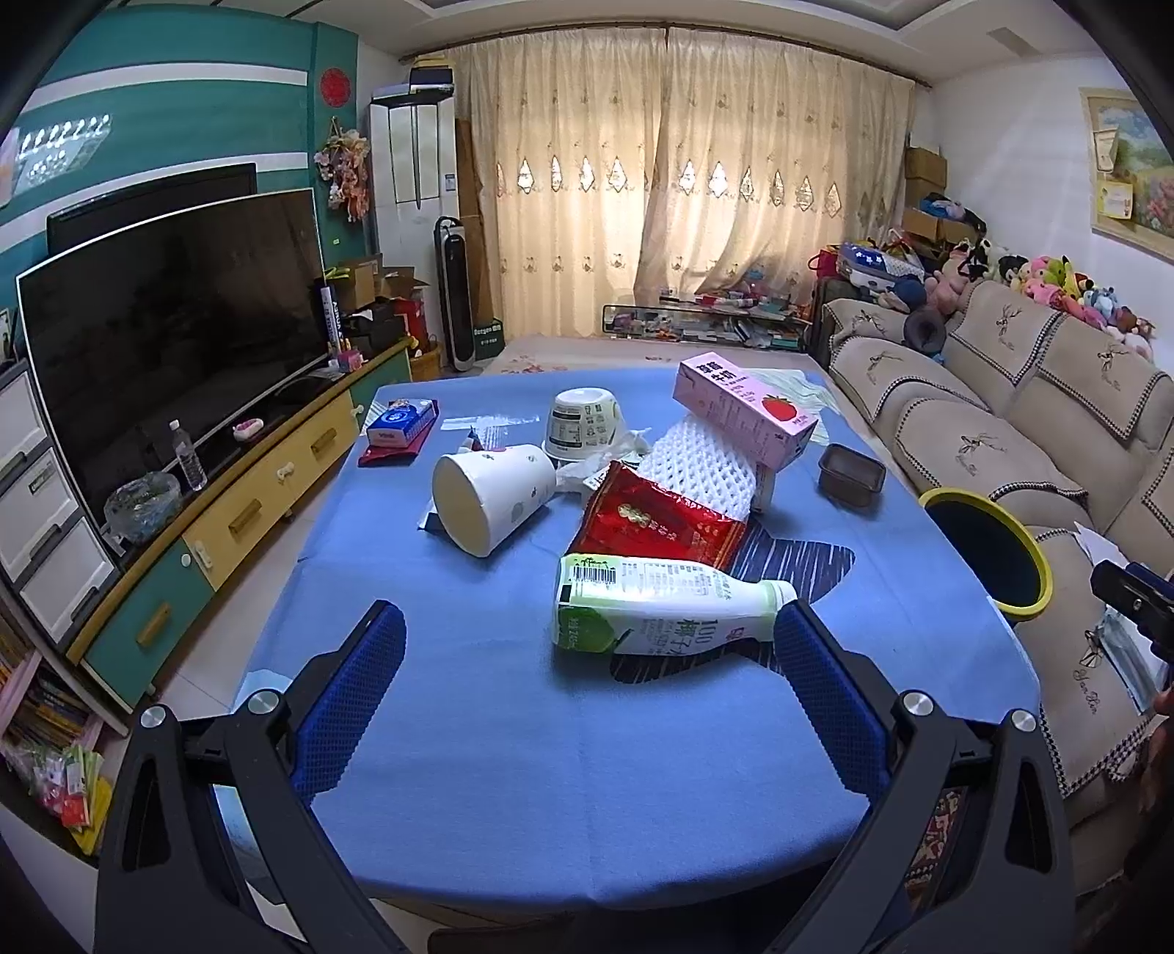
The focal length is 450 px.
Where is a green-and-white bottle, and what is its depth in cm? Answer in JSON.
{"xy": [661, 606], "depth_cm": 24.7}
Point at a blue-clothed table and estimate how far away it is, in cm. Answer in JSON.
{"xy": [514, 771], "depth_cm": 21.1}
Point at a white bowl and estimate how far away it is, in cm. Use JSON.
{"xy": [584, 426], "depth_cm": 43.5}
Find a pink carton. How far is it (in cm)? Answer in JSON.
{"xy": [745, 408], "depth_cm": 34.5}
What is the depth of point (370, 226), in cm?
211.2
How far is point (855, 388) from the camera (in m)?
1.711
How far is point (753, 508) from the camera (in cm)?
37.3
